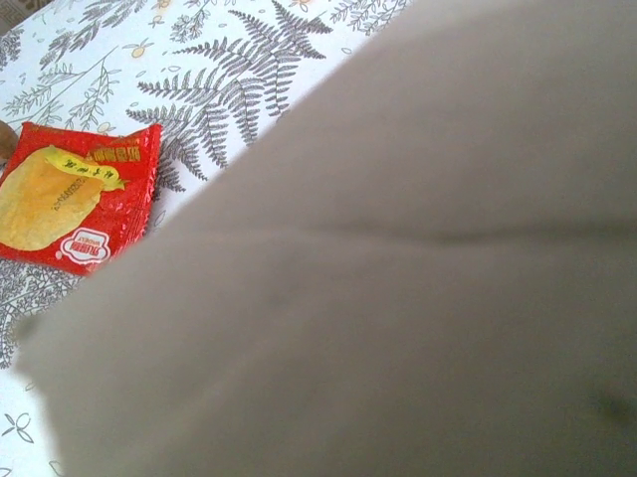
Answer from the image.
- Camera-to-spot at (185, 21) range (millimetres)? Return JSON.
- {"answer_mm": 245}
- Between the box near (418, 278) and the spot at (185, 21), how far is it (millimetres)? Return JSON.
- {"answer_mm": 218}
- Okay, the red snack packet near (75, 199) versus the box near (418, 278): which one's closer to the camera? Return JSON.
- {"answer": "box"}
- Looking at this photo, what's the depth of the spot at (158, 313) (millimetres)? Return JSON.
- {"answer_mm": 176}
